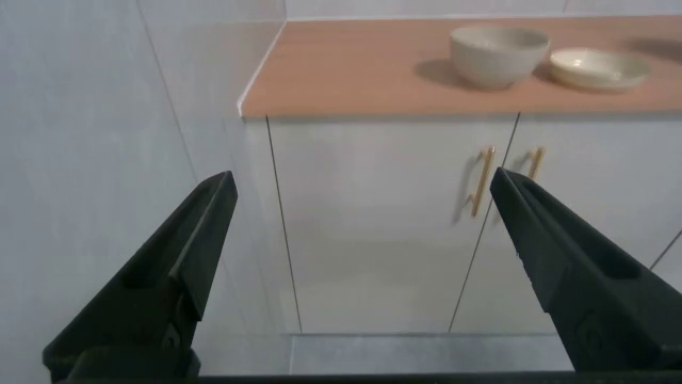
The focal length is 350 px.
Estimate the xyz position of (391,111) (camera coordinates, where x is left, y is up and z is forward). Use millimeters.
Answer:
(-71, 118, 483)

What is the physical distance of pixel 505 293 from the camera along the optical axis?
788mm

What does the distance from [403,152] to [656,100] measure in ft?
1.27

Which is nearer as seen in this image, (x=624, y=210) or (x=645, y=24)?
(x=624, y=210)

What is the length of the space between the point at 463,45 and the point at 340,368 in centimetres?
84.5

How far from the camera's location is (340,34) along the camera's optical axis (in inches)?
31.86

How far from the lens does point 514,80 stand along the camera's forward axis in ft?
1.77

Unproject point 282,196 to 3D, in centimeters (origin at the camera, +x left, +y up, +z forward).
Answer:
(10.1, -0.1, 60.4)

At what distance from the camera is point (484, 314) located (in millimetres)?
867

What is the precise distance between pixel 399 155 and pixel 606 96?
1.092 ft

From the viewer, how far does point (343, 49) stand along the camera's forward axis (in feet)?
2.34

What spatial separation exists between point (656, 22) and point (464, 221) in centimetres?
79.8

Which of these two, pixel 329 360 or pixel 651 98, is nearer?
pixel 651 98

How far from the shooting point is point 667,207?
0.61m

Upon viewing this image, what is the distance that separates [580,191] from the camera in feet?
1.93

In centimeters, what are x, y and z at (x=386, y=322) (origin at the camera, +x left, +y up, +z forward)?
(-12.0, -33.4, 91.1)

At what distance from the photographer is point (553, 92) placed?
0.54 meters

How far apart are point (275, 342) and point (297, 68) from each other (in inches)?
23.06

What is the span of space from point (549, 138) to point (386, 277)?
16.56 inches

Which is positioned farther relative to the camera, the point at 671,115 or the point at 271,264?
the point at 271,264

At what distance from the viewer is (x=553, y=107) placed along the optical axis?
49.4 cm
